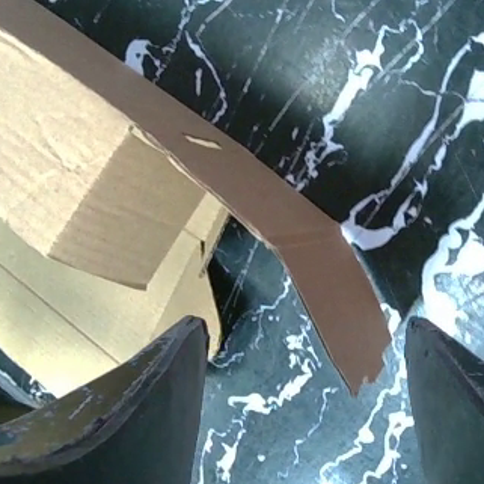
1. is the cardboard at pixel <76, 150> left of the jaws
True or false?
True
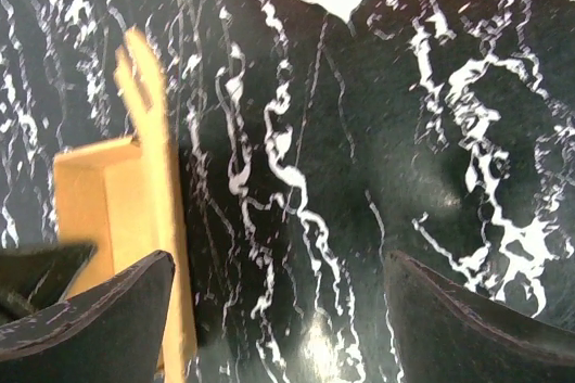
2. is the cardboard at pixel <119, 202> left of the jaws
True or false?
True
